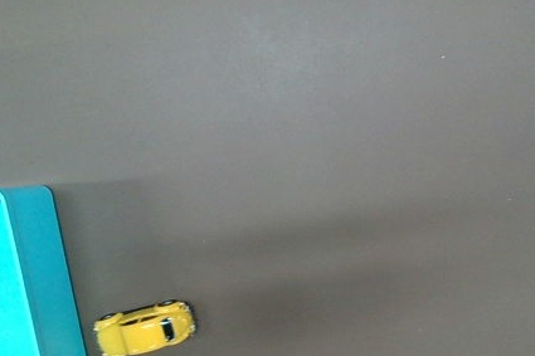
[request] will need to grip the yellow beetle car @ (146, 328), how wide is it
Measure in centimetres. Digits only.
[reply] 4.7
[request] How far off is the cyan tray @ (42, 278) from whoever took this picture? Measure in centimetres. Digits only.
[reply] 47.8
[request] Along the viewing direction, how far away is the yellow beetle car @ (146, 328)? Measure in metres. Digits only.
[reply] 0.520
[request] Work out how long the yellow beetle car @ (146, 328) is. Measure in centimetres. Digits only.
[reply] 10.8
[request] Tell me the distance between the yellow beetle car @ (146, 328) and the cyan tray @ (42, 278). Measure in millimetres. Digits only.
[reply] 116
